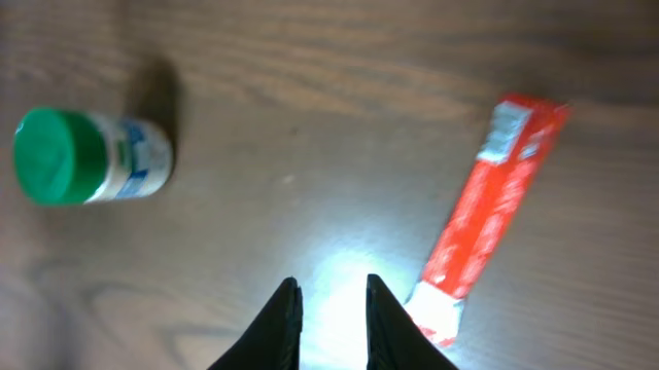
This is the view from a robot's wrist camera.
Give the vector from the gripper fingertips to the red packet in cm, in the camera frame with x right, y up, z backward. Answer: (11.1, 6.8, -8.8)
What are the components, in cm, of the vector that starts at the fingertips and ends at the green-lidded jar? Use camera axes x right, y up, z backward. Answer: (-15.7, 5.1, -12.6)
